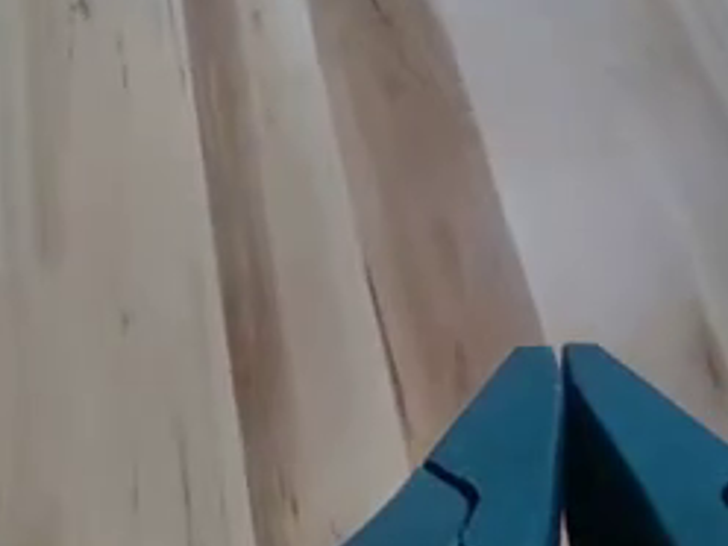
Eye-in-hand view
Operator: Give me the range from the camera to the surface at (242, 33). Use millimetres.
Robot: 335 mm
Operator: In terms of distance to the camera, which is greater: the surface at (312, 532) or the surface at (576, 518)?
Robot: The surface at (312, 532)
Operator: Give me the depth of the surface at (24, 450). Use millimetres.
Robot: 289 mm
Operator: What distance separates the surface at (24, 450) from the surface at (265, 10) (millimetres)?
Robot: 163 mm
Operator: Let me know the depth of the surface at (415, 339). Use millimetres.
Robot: 270 mm
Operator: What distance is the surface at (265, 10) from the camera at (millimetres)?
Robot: 337 mm
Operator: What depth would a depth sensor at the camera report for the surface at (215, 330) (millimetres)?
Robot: 289 mm
